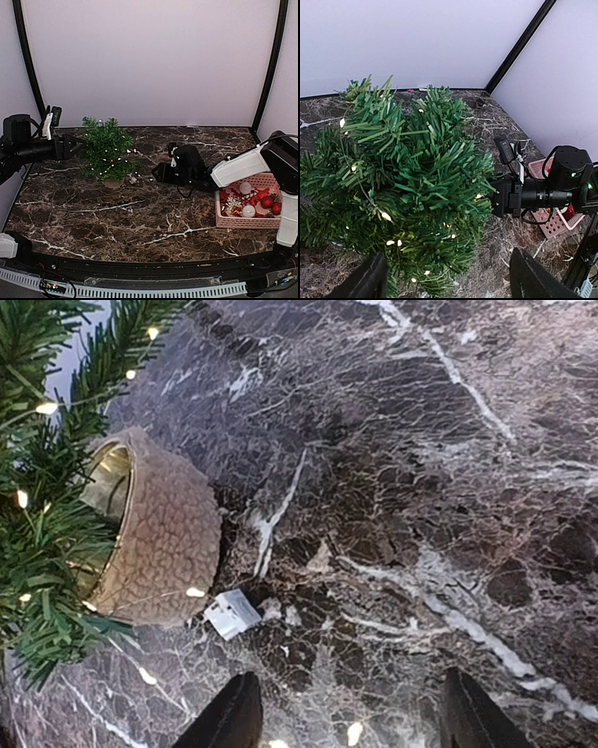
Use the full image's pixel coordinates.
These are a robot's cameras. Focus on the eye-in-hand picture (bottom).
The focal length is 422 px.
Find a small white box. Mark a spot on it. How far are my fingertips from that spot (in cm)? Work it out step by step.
Where the fingertips would meet: pixel (350, 694), depth ≈ 9.4 cm
Small white box: pixel (232, 613), depth ≈ 16.8 cm
Forward = object depth - fingertip depth = 16.8 - 9.4 = 7.4 cm
Right of the fingertips ≈ -5.0 cm
Down from the fingertips ≈ 0.4 cm
Straight-line distance = sqrt(forward^2 + right^2 + down^2) = sqrt(7.4^2 + (-5.0)^2 + 0.4^2) = 8.9 cm
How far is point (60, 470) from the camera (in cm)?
16.3
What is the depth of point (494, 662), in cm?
13.0
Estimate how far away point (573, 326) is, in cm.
15.8
